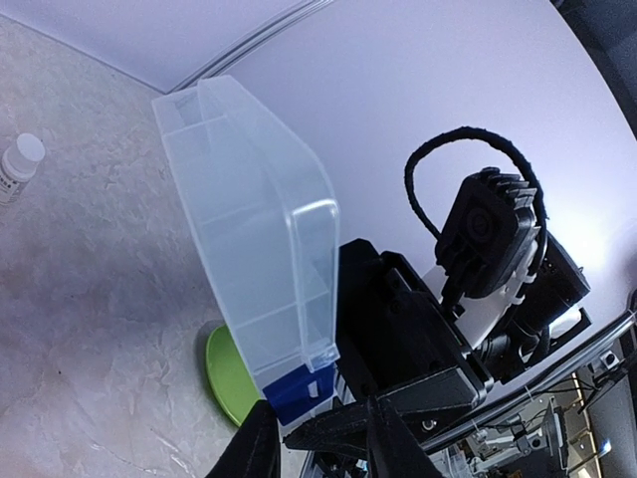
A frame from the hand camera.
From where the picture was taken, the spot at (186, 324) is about 37.8 cm away.
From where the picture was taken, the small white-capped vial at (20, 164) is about 19.4 cm away.
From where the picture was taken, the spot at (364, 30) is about 69.1 cm away.
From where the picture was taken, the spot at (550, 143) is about 64.0 cm away.
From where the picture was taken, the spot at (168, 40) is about 57.3 cm away.
